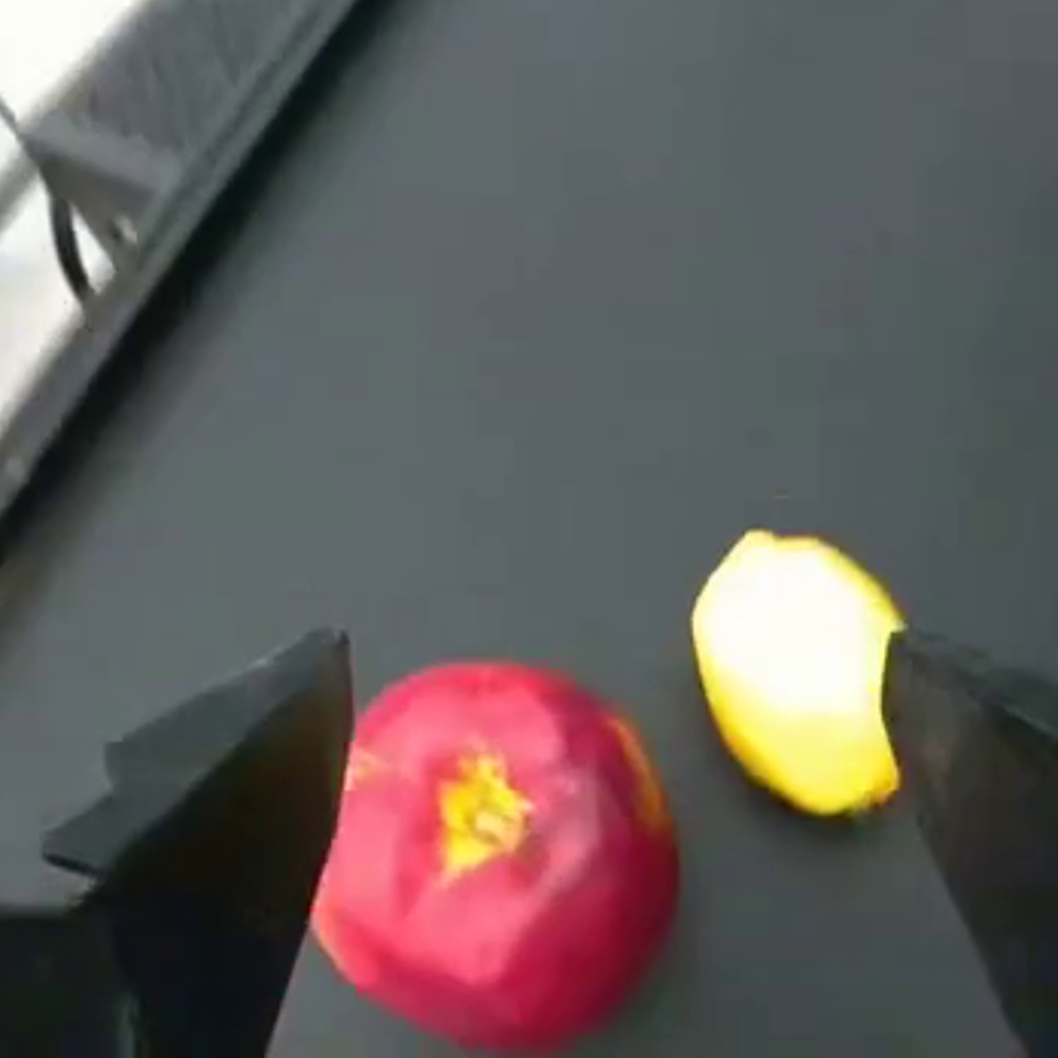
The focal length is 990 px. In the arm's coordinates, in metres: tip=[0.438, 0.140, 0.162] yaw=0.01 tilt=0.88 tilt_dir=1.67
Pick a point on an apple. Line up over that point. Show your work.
Apple: at (487, 895)
Where the gripper would land: (642, 852)
Offset right in the image ≈ -0.028 m
Offset up in the image ≈ -0.009 m
Image right, in the arm's axes = (cos(yaw), sin(yaw)) = (cos(0.01), sin(0.01)) = (1.000, 0.010)
Image up, in the arm's axes = (-sin(yaw), cos(yaw)) = (-0.010, 1.000)
Move = offset right · image right + offset up · image up = -0.028 · (1.000, 0.010) + (-0.009) · (-0.010, 1.000) = (-0.028, -0.009) m
Goal = tip + move = (0.438, 0.140) + (-0.028, -0.009) = (0.410, 0.131) m
Length of the move = √((-0.028)² + (-0.009)²) = 0.029 m
Lined up already (within 0.02 m)? 0.029 ≥ 0.02, so no
